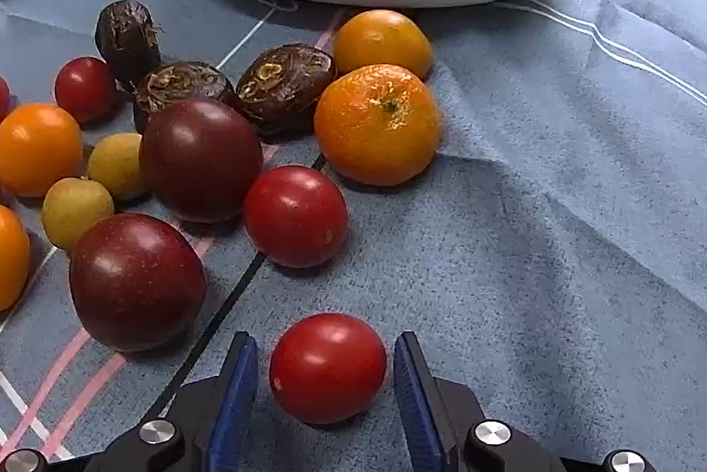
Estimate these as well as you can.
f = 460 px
Looking at the small orange fruit seen at (376, 117), how wide is it (centimetres)?
4.1
Is the small orange fruit seen at (376, 117) or the small red tomato seen at (330, 362) the nearer one?
small red tomato
The small red tomato seen at (330, 362) — how wide is it in reality (centimetres)?
2.9
